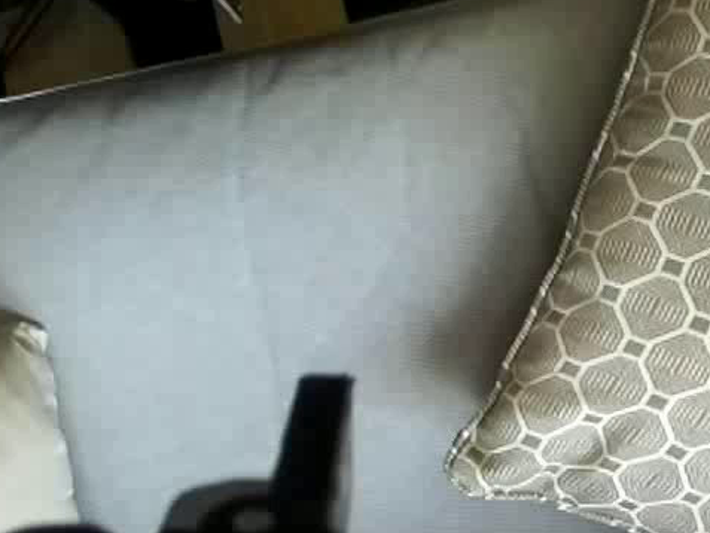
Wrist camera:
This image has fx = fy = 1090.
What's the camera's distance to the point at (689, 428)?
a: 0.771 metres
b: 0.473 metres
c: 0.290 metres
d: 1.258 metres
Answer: a: 0.771 metres
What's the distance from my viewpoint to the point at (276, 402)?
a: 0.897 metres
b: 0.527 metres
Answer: a: 0.897 metres
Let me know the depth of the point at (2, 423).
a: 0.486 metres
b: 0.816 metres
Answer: b: 0.816 metres
